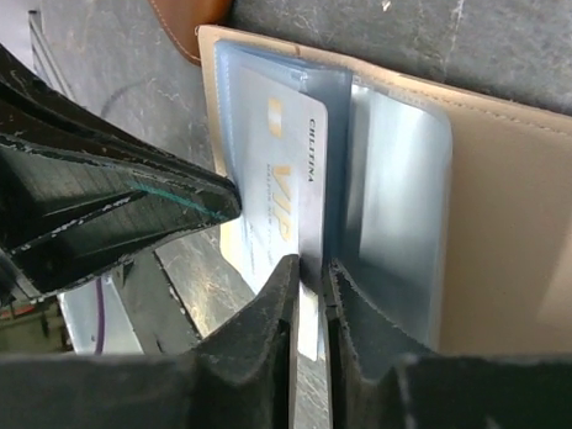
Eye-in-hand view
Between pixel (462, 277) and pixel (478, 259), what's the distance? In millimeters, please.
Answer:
Approx. 7 mm
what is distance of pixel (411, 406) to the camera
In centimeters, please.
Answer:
Approx. 3.2 cm
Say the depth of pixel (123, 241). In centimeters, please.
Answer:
Approx. 18.8 cm
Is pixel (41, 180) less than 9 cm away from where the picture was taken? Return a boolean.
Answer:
False
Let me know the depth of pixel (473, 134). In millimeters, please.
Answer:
Approx. 101 mm
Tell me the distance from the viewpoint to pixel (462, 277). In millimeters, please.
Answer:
Approx. 111 mm
